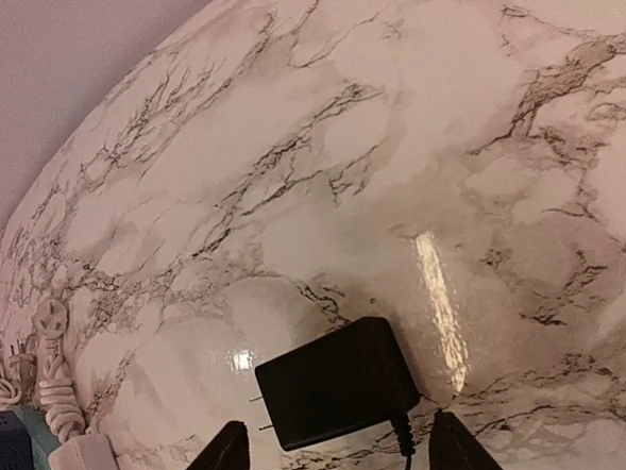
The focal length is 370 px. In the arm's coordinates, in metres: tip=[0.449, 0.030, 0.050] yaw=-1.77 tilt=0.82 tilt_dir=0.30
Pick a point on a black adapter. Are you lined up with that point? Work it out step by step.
Black adapter: at (343, 383)
Where the gripper would land, going straight down: (360, 425)
Error right in the image ≈ -0.005 m
Error up in the image ≈ 0.014 m
Image right, in the arm's axes = (cos(yaw), sin(yaw)) = (cos(-1.77), sin(-1.77)) = (-0.198, -0.980)
Image up, in the arm's axes = (-sin(yaw), cos(yaw)) = (0.980, -0.198)
Move = error right · image right + error up · image up = -0.005 · (-0.198, -0.980) + 0.014 · (0.980, -0.198) = (0.015, 0.002) m
New position = tip + move = (0.449, 0.030) + (0.015, 0.002) = (0.464, 0.032) m
Length of the move = √(0.015² + 0.002²) = 0.015 m
Lined up (within 0.02 m)? 0.015 < 0.02, so yes
